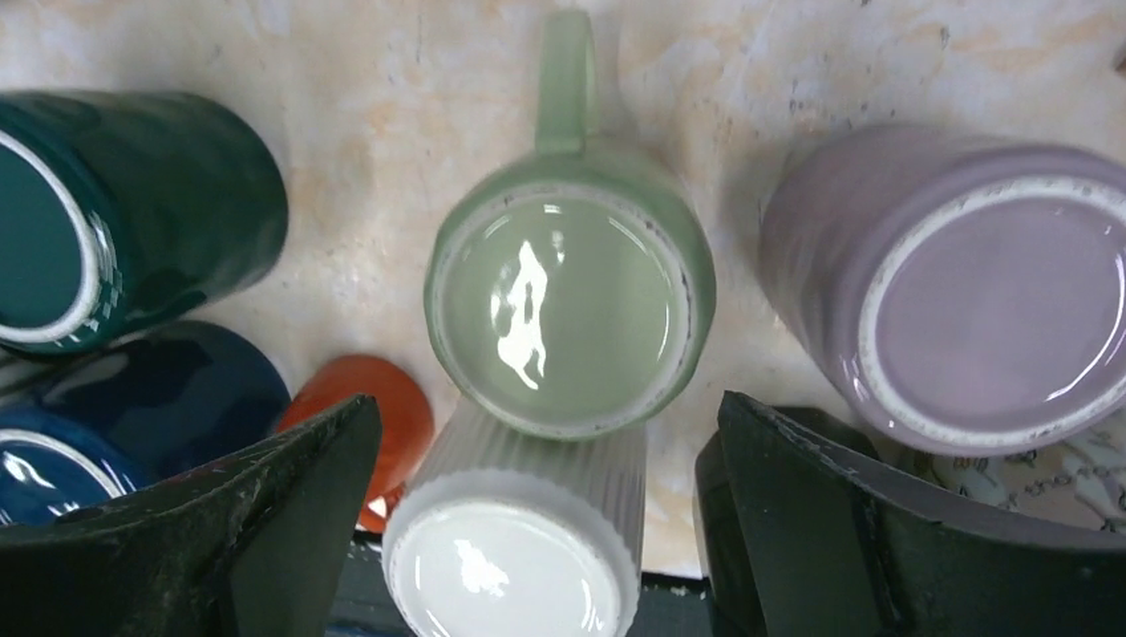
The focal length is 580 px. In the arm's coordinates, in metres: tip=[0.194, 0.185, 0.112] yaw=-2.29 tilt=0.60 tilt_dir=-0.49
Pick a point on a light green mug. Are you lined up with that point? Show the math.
Light green mug: at (568, 299)
Where the gripper would land, going straight down: (555, 383)
Offset right in the picture ≈ 0.004 m
Offset up in the picture ≈ 0.025 m
Picture right, in the arm's axes = (cos(yaw), sin(yaw)) = (cos(-2.29), sin(-2.29)) = (-0.659, -0.752)
Picture up, in the arm's axes = (-sin(yaw), cos(yaw)) = (0.752, -0.659)
Move = offset right × picture right + offset up × picture up = 0.004 × (-0.659, -0.752) + 0.025 × (0.752, -0.659) = (0.016, -0.019) m
Goal = tip + move = (0.194, 0.185) + (0.016, -0.019) = (0.210, 0.166) m
Distance to move = √(0.016² + (-0.019)²) = 0.025 m
Lined up (within 0.02 m)? 0.025 ≥ 0.02, so no
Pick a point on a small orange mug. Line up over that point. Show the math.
Small orange mug: at (353, 374)
Where the gripper would land, going straight down: (555, 383)
Offset right in the picture ≈ -0.104 m
Offset up in the picture ≈ -0.035 m
Picture right, in the arm's axes = (cos(yaw), sin(yaw)) = (cos(-2.29), sin(-2.29)) = (-0.659, -0.752)
Picture up, in the arm's axes = (-sin(yaw), cos(yaw)) = (0.752, -0.659)
Move = offset right × picture right + offset up × picture up = -0.104 × (-0.659, -0.752) + (-0.035) × (0.752, -0.659) = (0.042, 0.101) m
Goal = tip + move = (0.194, 0.185) + (0.042, 0.101) = (0.236, 0.286) m
Distance to move = √(0.042² + 0.101²) = 0.109 m
Lined up before moving (within 0.02 m)? 0.109 ≥ 0.02, so no
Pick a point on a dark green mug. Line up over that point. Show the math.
Dark green mug: at (146, 215)
Where the gripper would land, going straight down: (555, 383)
Offset right in the picture ≈ -0.134 m
Offset up in the picture ≈ 0.042 m
Picture right, in the arm's axes = (cos(yaw), sin(yaw)) = (cos(-2.29), sin(-2.29)) = (-0.659, -0.752)
Picture up, in the arm's axes = (-sin(yaw), cos(yaw)) = (0.752, -0.659)
Move = offset right × picture right + offset up × picture up = -0.134 × (-0.659, -0.752) + 0.042 × (0.752, -0.659) = (0.120, 0.073) m
Goal = tip + move = (0.194, 0.185) + (0.120, 0.073) = (0.314, 0.258) m
Distance to move = √(0.120² + 0.073²) = 0.140 m
Lined up before moving (within 0.02 m)? 0.140 ≥ 0.02, so no
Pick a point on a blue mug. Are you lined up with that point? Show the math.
Blue mug: at (177, 397)
Where the gripper would land, going straight down: (555, 383)
Offset right in the picture ≈ -0.162 m
Offset up in the picture ≈ -0.035 m
Picture right, in the arm's axes = (cos(yaw), sin(yaw)) = (cos(-2.29), sin(-2.29)) = (-0.659, -0.752)
Picture up, in the arm's axes = (-sin(yaw), cos(yaw)) = (0.752, -0.659)
Move = offset right × picture right + offset up × picture up = -0.162 × (-0.659, -0.752) + (-0.035) × (0.752, -0.659) = (0.080, 0.145) m
Goal = tip + move = (0.194, 0.185) + (0.080, 0.145) = (0.274, 0.330) m
Distance to move = √(0.080² + 0.145²) = 0.166 m
Lined up (within 0.02 m)? 0.166 ≥ 0.02, so no
